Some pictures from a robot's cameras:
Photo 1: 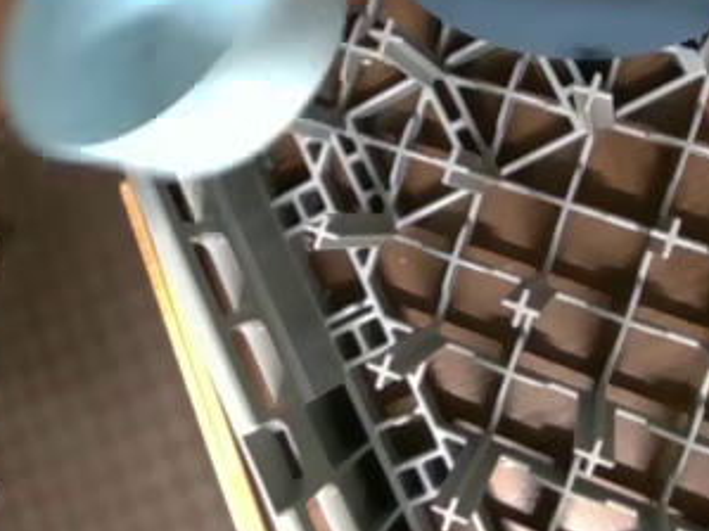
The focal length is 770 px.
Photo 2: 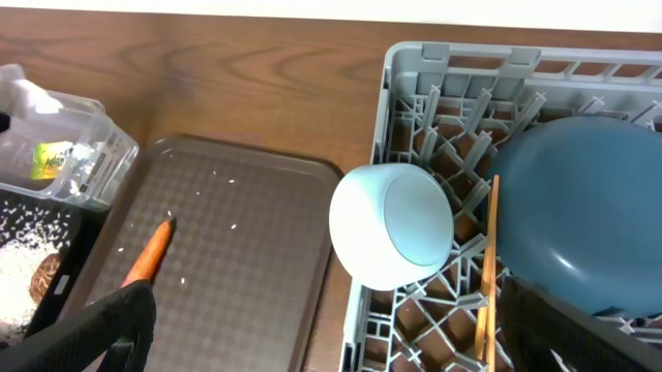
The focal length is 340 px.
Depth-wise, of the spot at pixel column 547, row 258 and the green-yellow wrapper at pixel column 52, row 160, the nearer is the spot at pixel column 547, row 258.
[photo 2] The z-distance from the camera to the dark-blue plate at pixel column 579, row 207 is 292 mm.
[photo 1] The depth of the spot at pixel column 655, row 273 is 326 mm.
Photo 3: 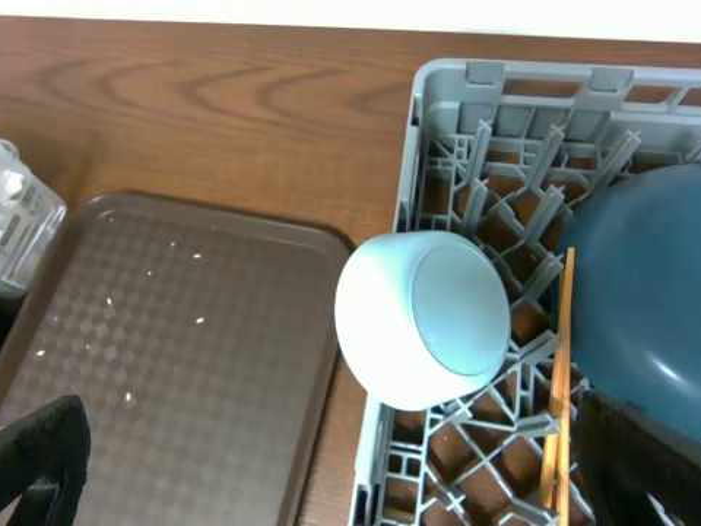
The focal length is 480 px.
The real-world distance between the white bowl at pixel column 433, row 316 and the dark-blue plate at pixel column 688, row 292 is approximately 167 mm.
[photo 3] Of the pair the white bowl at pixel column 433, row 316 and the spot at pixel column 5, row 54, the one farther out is the spot at pixel column 5, row 54.
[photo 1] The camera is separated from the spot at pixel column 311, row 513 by 313 mm.
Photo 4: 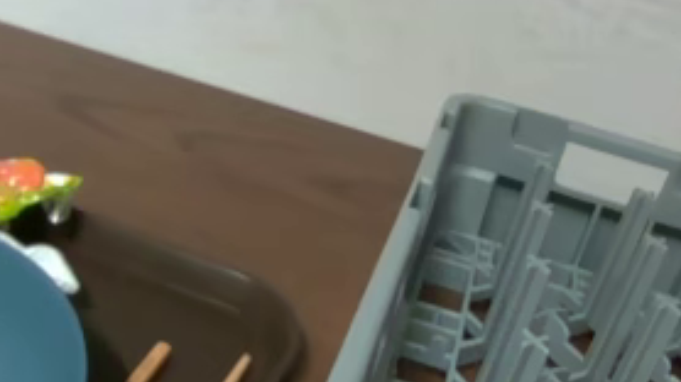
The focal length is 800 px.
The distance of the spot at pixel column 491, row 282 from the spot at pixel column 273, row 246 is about 127 mm.
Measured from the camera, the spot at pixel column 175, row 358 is 354 mm away.
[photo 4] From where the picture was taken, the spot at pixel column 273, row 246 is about 463 mm away.
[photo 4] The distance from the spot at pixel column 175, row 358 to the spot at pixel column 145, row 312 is 37 mm.
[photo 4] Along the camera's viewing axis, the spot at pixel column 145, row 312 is 381 mm out.
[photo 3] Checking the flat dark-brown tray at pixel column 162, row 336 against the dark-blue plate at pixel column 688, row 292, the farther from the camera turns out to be the flat dark-brown tray.
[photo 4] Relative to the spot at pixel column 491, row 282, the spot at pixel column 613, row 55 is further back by 121 mm.
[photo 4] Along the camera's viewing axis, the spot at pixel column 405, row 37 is 600 mm out.
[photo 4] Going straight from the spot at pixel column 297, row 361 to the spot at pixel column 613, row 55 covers 337 mm.
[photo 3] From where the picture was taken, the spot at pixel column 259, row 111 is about 511 mm away.
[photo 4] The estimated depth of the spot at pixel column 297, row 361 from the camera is 372 mm.
